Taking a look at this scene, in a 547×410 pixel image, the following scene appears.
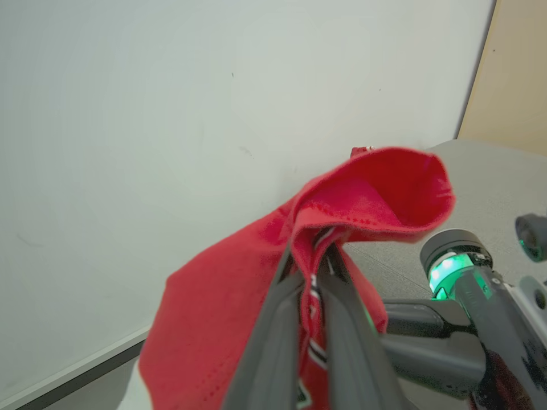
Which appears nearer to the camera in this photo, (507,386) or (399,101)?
(507,386)

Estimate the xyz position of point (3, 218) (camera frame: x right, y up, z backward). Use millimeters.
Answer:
(-407, -21, -447)

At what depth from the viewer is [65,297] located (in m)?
0.54

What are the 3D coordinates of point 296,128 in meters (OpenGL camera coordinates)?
(0.063, 0.201, -0.743)

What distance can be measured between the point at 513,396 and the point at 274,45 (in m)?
0.69

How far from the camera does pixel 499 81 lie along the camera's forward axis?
100.3cm

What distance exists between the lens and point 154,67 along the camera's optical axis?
1.656 feet

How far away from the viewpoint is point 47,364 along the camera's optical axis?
551 millimetres

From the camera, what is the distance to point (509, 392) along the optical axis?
0.318 ft

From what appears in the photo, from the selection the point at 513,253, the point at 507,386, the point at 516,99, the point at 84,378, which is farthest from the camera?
the point at 516,99

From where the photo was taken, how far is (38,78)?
421 millimetres

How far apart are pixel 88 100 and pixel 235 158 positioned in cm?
28.5

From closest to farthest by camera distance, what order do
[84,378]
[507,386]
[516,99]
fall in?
1. [507,386]
2. [84,378]
3. [516,99]

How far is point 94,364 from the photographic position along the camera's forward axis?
2.004ft

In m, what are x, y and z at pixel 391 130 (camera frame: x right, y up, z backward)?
(0.449, 0.287, -1.027)

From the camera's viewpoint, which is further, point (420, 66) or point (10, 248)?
point (420, 66)

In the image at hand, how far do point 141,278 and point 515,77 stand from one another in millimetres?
1406

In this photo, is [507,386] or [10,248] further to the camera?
[10,248]

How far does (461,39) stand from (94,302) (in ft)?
5.07

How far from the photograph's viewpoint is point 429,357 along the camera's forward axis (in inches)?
4.25

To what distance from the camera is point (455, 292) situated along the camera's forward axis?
0.14 m

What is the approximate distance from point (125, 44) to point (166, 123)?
13.4 centimetres

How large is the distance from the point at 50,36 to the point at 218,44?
259mm
